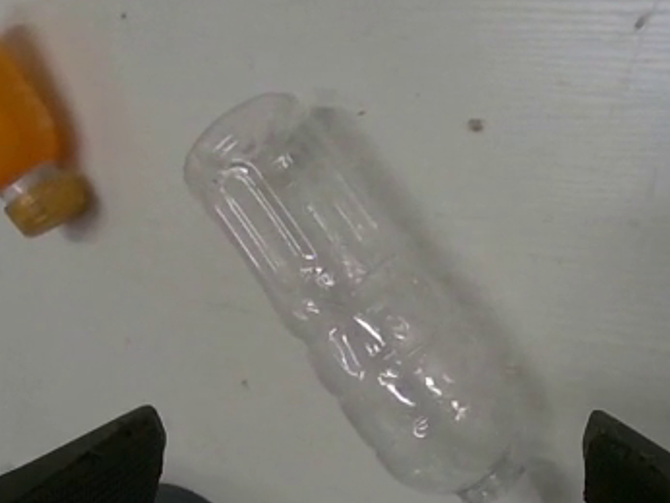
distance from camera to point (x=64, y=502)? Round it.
~11 cm.
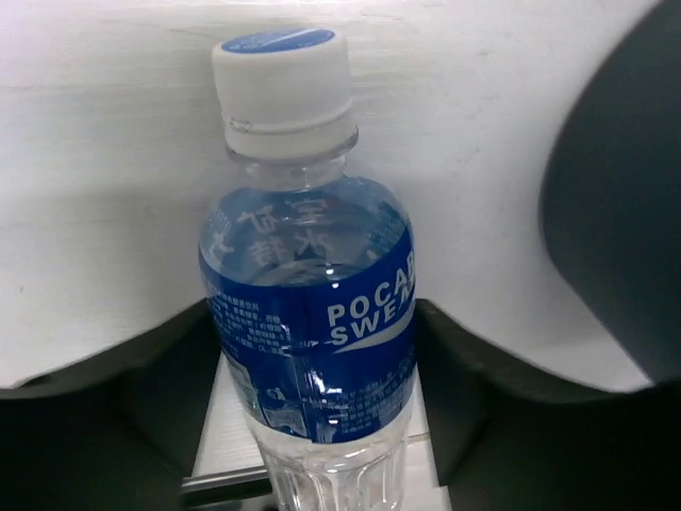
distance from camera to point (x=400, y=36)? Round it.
~12 cm.
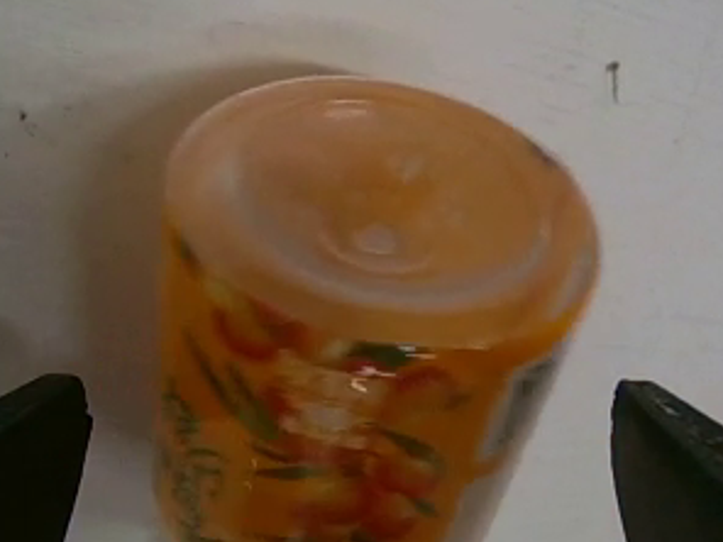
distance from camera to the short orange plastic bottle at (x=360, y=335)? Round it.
~11 cm.
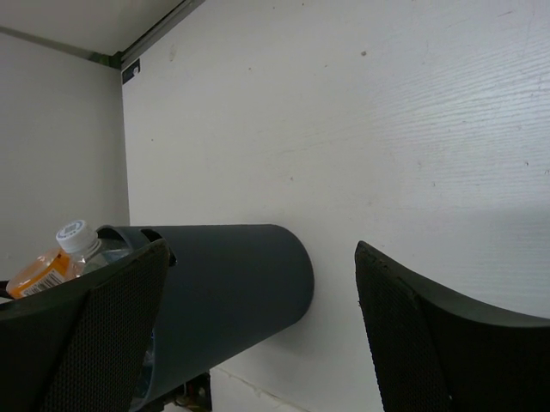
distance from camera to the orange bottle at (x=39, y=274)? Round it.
~35 cm.
